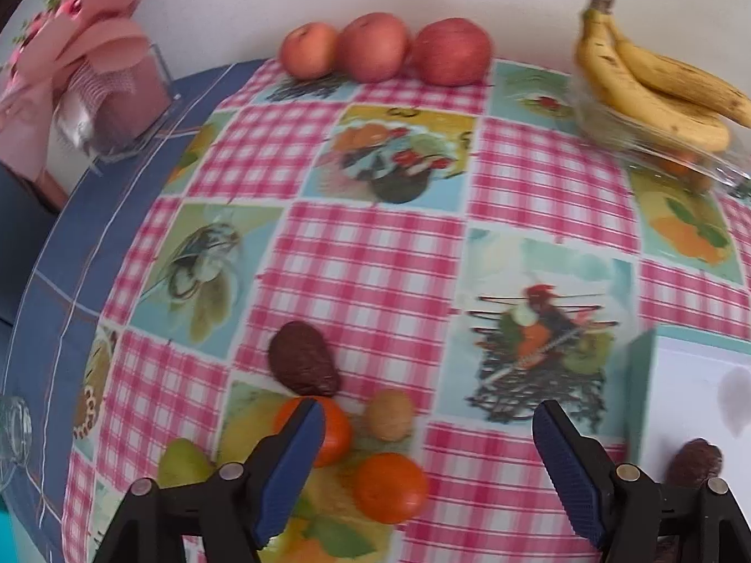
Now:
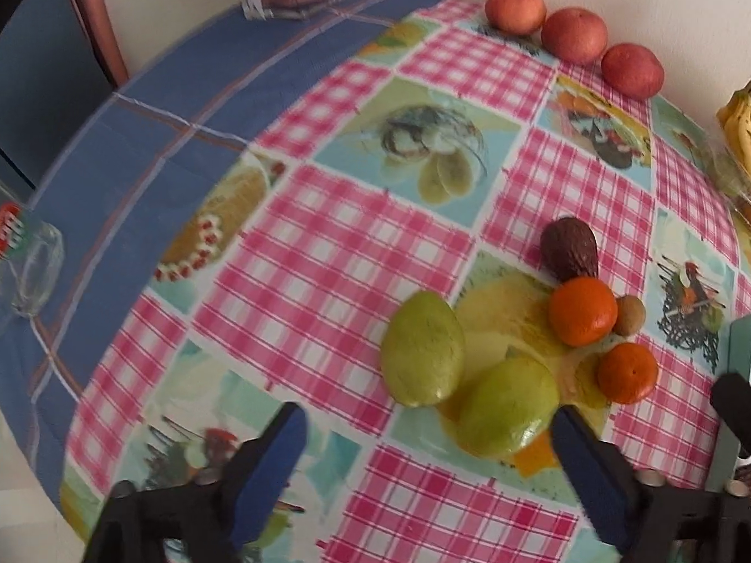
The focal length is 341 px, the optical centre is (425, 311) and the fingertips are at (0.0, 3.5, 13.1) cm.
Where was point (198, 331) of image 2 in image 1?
[99, 473]
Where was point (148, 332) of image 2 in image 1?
[80, 475]
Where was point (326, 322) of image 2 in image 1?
[152, 462]
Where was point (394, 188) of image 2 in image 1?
[174, 335]
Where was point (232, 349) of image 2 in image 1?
[115, 484]
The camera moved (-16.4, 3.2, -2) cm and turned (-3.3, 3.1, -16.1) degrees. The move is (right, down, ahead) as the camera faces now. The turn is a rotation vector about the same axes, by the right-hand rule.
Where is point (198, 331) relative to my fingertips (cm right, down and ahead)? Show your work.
Same point in image 1: (99, 473)
Lens distortion: too large to triangulate
Estimated depth ≈ 15.9 cm
Right of the camera ≈ -12.7 cm
Down from the camera ≈ 1.1 cm
From the fingertips = (right, down, depth) - fingertips = (-12.7, 1.1, 15.9) - (0.0, 3.5, 13.1) = (-12.7, -2.4, 2.8) cm
If I closed now, would that point be between the fingertips? no
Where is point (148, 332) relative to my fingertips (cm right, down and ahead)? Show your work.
Same point in image 1: (80, 475)
Lens distortion: too large to triangulate
Estimated depth ≈ 15.2 cm
Right of the camera ≈ -16.4 cm
Down from the camera ≈ 1.2 cm
From the fingertips = (right, down, depth) - fingertips = (-16.4, 1.2, 15.2) - (0.0, 3.5, 13.1) = (-16.4, -2.3, 2.1) cm
If I closed now, would that point be between the fingertips? no
